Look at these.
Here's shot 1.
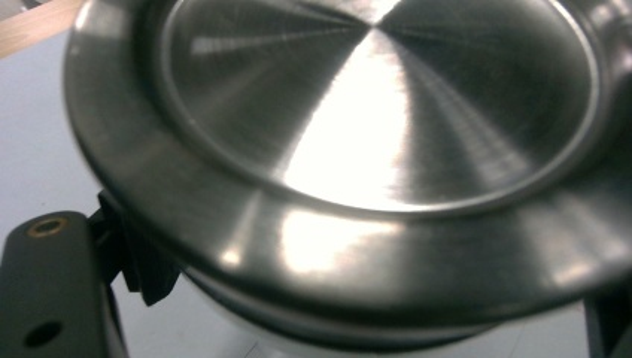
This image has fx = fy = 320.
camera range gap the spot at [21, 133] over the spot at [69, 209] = 3.0 centimeters.
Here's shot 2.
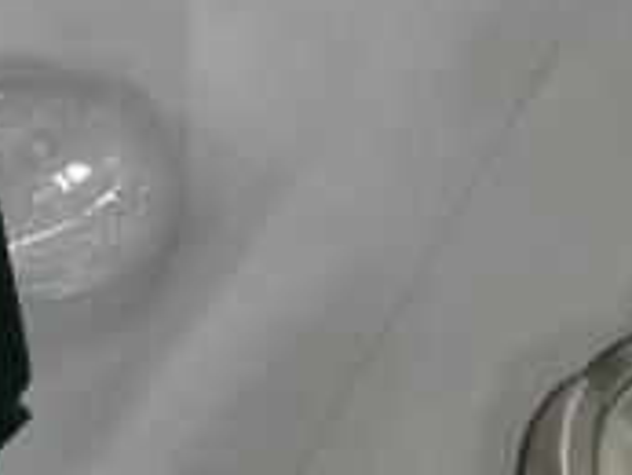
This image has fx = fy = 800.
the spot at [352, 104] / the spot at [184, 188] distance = 5.2 centimeters.
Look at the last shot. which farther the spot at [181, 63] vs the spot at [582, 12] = The spot at [582, 12].
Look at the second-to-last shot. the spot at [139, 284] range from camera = 8.1 centimeters.
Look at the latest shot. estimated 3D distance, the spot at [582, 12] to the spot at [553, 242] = 9.4 centimeters.
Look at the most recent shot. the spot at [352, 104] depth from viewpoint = 21.4 centimeters.
